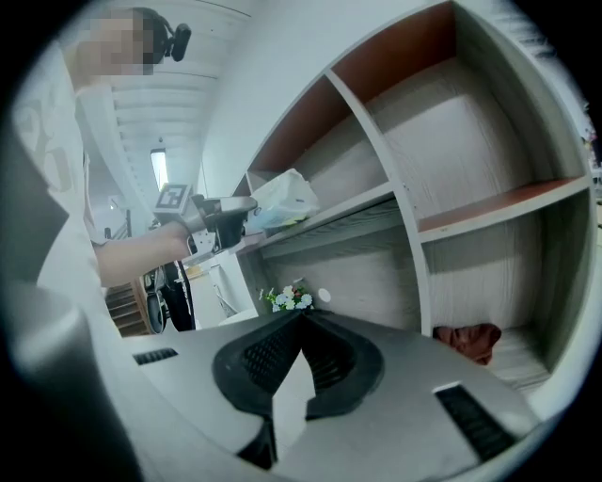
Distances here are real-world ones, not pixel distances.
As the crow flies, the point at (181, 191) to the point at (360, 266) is 41.6cm.
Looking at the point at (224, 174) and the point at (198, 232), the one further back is the point at (224, 174).
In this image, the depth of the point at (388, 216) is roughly 25.5cm.
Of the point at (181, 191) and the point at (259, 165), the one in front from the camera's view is the point at (181, 191).
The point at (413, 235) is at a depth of 13.8cm.
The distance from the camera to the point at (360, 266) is 33.5cm.
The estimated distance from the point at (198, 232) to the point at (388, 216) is 35.7cm.
